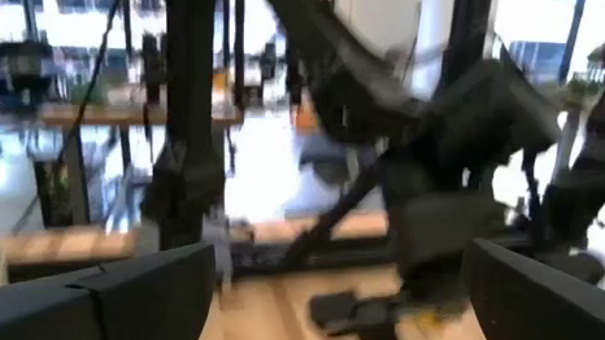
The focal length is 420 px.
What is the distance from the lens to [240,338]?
0.442 metres

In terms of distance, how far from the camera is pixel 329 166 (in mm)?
2197

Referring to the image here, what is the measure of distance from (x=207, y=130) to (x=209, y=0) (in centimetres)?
13.5

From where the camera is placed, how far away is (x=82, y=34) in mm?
3467

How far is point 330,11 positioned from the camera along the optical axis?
340mm

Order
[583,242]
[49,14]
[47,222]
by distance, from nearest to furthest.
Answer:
[583,242] < [47,222] < [49,14]

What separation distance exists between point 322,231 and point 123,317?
50.2 centimetres

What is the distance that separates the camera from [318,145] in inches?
95.08

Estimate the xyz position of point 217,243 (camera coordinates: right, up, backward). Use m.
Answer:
(-0.114, -0.099, -0.561)

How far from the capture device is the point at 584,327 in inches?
2.55

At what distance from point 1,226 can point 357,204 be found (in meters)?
2.492

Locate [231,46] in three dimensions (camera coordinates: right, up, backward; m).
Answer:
(-0.340, 0.591, -2.033)

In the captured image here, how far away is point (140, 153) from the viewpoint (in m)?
2.846

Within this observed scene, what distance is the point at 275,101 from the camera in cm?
206.4

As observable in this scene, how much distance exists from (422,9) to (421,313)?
14.071 feet

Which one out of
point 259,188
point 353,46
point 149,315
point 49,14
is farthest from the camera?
point 49,14

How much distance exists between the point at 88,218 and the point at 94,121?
45.3cm

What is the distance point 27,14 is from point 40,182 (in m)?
1.966

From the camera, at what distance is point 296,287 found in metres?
0.539

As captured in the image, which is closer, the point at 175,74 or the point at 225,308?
the point at 175,74

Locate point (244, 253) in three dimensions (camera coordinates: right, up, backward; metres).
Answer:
(-0.079, -0.115, -0.572)

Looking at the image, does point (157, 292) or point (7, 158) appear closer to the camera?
point (157, 292)
